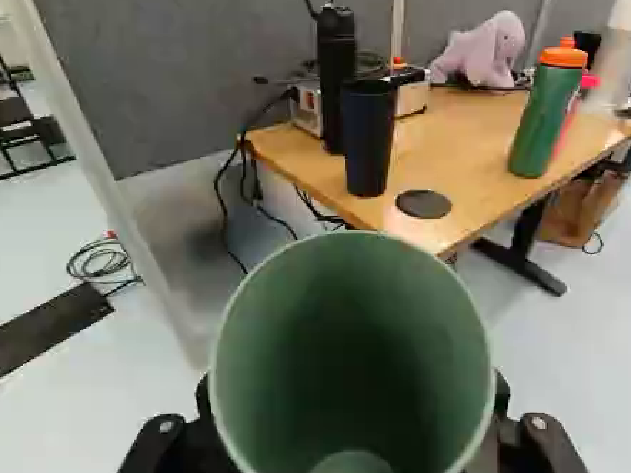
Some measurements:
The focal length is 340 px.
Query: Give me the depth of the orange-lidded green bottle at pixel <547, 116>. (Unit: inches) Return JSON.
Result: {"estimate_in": 22.0}
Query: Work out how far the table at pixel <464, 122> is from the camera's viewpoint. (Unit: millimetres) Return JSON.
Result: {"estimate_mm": 863}
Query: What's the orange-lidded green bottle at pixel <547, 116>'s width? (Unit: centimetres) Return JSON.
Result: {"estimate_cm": 6.4}
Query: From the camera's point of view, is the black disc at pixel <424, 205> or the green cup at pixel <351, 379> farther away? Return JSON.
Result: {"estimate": "black disc"}
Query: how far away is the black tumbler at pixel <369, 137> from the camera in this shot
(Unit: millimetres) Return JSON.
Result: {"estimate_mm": 506}
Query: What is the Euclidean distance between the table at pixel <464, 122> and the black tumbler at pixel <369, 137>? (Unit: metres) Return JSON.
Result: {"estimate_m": 0.473}
